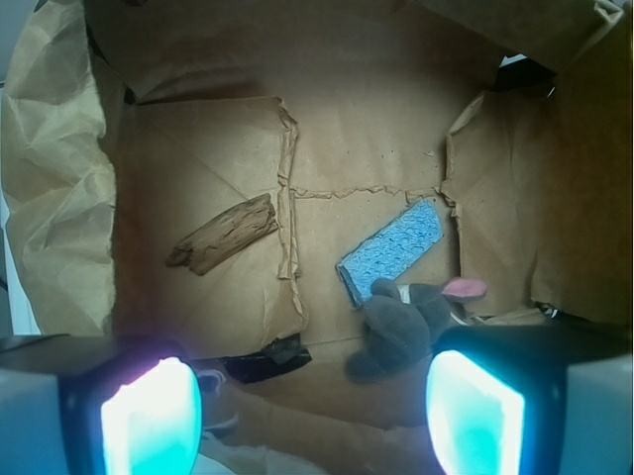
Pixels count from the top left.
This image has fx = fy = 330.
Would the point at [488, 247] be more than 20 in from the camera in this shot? nope
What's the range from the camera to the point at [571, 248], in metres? 0.179 m
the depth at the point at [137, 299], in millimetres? 176 mm
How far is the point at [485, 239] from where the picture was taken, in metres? 0.203 m
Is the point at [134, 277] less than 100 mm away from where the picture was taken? nope
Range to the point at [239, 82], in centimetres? 18.7 cm
